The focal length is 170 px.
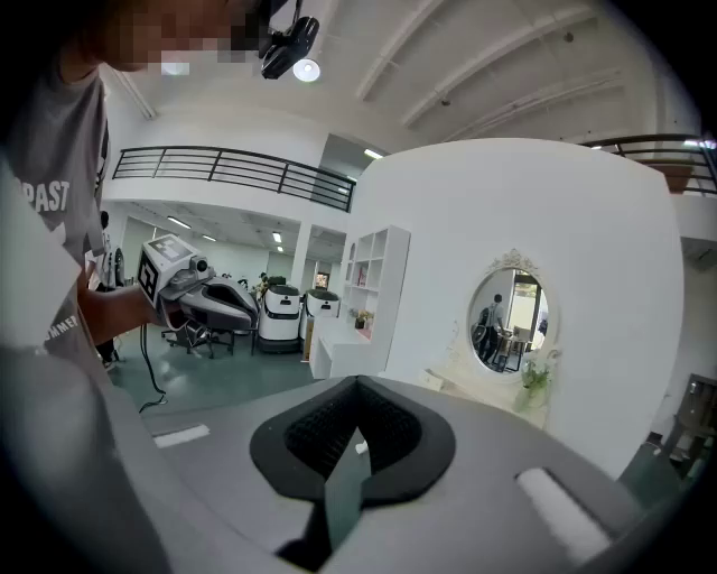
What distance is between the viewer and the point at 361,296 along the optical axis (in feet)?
7.300

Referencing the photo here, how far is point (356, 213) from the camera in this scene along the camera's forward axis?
11.319 ft

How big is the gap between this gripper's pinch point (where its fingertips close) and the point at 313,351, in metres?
2.351

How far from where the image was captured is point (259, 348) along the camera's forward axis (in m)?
2.467

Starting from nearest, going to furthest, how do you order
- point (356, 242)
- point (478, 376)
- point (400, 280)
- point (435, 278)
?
point (478, 376) → point (435, 278) → point (400, 280) → point (356, 242)

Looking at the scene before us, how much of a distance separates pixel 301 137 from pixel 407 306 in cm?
503.4

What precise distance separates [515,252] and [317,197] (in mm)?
4076

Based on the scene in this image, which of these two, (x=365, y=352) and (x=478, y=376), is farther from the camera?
(x=365, y=352)

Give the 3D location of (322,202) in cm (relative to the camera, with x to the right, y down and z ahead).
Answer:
(-90.9, -206.6, 378.5)

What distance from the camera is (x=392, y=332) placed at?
1721 millimetres

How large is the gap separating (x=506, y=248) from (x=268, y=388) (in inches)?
97.63

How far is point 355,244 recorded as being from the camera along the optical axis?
2.349 meters

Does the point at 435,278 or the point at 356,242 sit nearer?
the point at 435,278

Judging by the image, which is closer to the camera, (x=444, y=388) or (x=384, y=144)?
(x=444, y=388)

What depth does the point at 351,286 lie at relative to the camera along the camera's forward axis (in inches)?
88.48

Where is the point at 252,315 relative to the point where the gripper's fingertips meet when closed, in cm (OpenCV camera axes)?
(-13.5, -1.6, 9.5)

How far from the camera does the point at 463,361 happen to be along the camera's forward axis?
93.7 centimetres

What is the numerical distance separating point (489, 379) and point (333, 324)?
1842 mm

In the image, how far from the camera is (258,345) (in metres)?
2.506

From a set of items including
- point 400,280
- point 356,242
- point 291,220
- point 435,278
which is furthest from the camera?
point 291,220

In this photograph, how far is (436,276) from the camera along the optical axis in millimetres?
1301

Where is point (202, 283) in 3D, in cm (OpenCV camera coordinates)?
(-23.5, -0.7, 19.9)

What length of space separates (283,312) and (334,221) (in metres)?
2.347

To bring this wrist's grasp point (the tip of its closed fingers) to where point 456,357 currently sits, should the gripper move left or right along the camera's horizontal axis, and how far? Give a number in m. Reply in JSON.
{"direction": "right", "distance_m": 0.651}

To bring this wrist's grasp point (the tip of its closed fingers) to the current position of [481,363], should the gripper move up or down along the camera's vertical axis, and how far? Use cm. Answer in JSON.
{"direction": "down", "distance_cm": 40.8}

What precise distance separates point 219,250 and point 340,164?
562.7 centimetres

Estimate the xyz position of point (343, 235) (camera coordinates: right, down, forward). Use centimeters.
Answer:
(-40.9, -130.0, 413.3)
